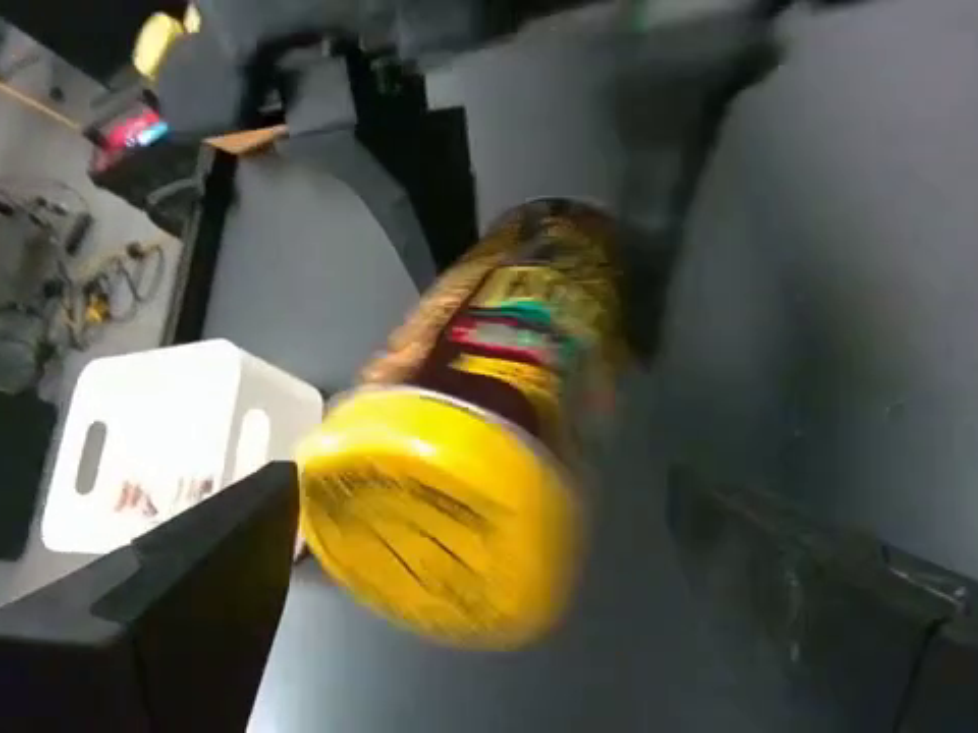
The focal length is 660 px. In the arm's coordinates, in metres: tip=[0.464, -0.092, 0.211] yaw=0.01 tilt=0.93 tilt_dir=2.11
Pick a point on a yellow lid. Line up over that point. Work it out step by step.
Yellow lid: pixel (441, 512)
Spot straight below the gripper: (486, 487)
Offset right in the image ≈ -0.006 m
Offset up in the image ≈ -0.004 m
Image right, in the arm's axes = (cos(yaw), sin(yaw)) = (cos(0.01), sin(0.01)) = (1.000, 0.010)
Image up, in the arm's axes = (-sin(yaw), cos(yaw)) = (-0.010, 1.000)
Move = offset right × image right + offset up × image up = -0.006 × (1.000, 0.010) + (-0.004) × (-0.010, 1.000) = (-0.006, -0.004) m
New position = tip + move = (0.464, -0.092) + (-0.006, -0.004) = (0.458, -0.096) m
Length of the move = √((-0.006)² + (-0.004)²) = 0.007 m
Already lined up (within 0.02 m)? 0.007 < 0.02, so yes
